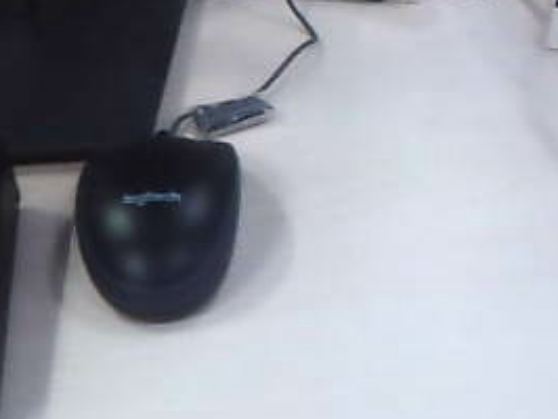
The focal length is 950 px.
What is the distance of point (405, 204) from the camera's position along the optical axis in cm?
38.1

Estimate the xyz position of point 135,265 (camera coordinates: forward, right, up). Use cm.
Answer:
(31.3, -4.8, -1.8)

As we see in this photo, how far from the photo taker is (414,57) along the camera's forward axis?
0.497 m

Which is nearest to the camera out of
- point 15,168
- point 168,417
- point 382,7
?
point 168,417

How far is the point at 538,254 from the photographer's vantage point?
0.351 metres

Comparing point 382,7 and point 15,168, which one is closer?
point 15,168

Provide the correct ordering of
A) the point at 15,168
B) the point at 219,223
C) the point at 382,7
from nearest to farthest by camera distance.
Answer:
the point at 219,223 → the point at 15,168 → the point at 382,7

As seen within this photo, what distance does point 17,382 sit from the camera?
30.0cm

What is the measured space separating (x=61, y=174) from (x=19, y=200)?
0.97 inches

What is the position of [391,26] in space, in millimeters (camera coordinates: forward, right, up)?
(532, 60, 99)

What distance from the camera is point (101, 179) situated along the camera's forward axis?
1.111ft

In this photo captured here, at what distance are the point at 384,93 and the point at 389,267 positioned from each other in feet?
0.466

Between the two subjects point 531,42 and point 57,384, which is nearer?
point 57,384

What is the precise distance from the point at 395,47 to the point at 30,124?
0.639ft

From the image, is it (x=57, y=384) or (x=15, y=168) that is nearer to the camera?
(x=57, y=384)

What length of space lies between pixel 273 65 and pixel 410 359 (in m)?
0.231

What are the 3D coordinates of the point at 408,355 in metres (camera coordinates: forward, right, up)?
(0.306, 0.041, -0.047)

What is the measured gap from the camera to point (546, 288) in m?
0.334

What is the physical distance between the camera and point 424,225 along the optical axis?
0.369 m

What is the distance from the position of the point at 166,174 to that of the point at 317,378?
0.094 meters

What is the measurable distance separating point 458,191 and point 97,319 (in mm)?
154

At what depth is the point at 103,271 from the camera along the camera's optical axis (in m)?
0.318

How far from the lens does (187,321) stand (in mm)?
324
